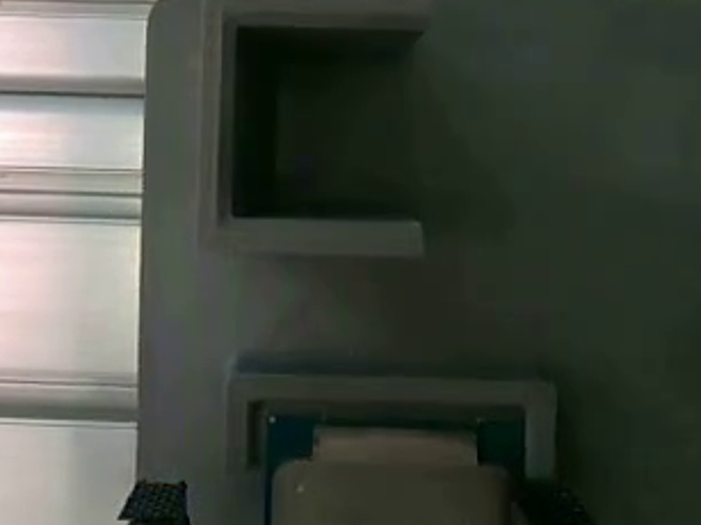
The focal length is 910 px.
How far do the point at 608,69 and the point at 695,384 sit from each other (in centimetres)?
6.1

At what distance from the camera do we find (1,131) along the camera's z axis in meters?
0.171

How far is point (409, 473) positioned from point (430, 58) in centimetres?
7.4

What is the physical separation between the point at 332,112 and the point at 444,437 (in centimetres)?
6.1

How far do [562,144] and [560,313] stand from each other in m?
0.032

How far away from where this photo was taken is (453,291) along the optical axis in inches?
6.77

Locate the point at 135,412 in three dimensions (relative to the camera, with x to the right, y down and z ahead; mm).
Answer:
(-42, 29, 178)

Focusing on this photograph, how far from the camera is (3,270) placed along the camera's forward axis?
17.3 centimetres

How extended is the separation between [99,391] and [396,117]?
0.257 feet

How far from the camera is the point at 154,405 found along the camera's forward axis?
6.73 inches

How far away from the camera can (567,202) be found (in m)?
0.171

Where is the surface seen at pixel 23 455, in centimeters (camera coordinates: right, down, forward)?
(-6.4, 3.8, 17.7)

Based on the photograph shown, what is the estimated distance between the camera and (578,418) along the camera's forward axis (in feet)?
0.578

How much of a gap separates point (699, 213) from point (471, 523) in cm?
7.1

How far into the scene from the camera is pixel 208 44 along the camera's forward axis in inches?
5.05

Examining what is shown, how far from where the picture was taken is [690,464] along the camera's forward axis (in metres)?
0.179

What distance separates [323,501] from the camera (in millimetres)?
160

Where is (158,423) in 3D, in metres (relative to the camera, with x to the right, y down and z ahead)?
(-0.036, 0.030, 0.171)
